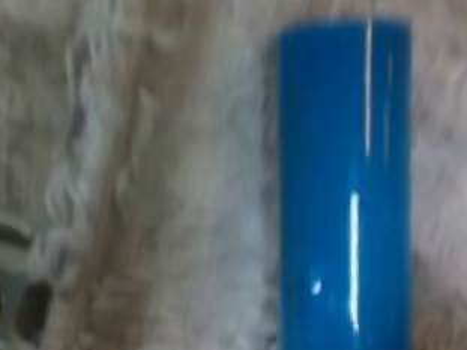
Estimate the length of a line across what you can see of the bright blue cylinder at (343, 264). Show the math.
Actual size ≈ 1.7 cm
Edges: (283, 264), (410, 264)
Apparent size = 410 - 283 = 127 px
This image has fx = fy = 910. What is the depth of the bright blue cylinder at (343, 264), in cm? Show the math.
Distance from the camera = focal length · actual size / apparent size = 910 · 1.7 / 127 = 12.2 cm
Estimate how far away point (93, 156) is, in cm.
13.8
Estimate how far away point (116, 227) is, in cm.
13.8
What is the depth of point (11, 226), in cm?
13.5
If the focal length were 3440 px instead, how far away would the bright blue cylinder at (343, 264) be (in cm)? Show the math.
Distance from the camera = focal length · actual size / apparent size = 3440 · 1.7 / 127 = 46.0 cm
